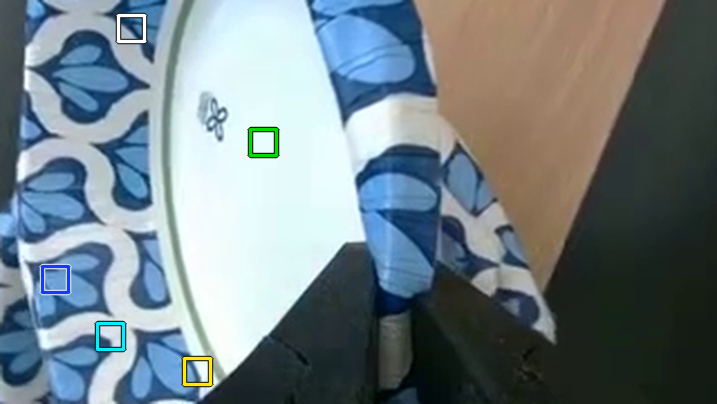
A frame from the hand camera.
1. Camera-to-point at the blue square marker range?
187 millimetres
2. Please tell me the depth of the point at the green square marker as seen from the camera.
161 millimetres
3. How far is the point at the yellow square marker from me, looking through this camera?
181 millimetres
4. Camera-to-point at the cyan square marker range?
185 millimetres
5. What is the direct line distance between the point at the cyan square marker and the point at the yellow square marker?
25 millimetres
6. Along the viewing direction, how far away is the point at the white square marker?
179 millimetres
